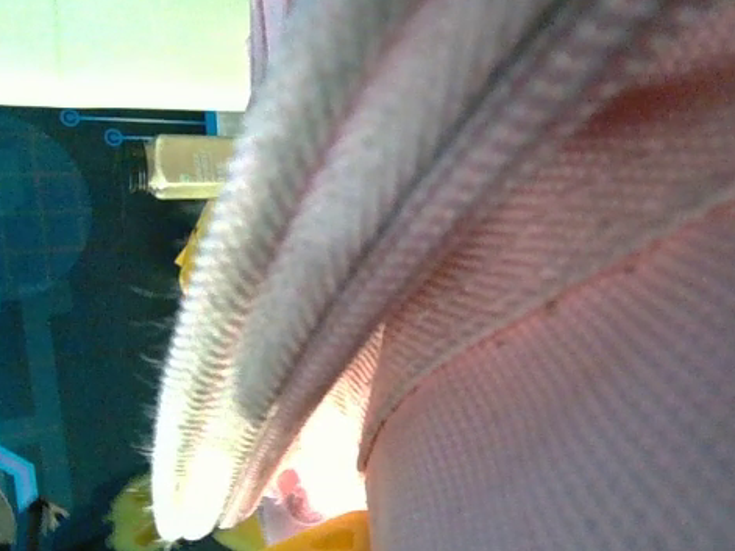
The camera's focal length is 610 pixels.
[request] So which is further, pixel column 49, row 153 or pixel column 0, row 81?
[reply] Pixel column 49, row 153.
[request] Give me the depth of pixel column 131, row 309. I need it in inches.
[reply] 26.2 in.
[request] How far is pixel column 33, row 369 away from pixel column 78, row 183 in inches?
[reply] 7.6 in.
